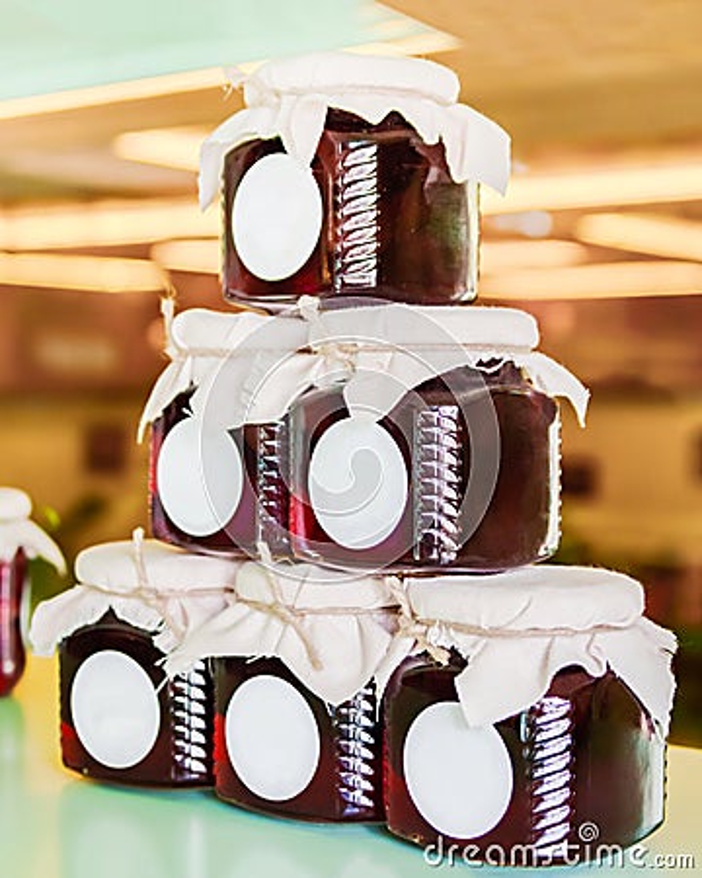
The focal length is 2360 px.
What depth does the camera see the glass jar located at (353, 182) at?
781 mm.
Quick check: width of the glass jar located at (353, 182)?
81 mm.
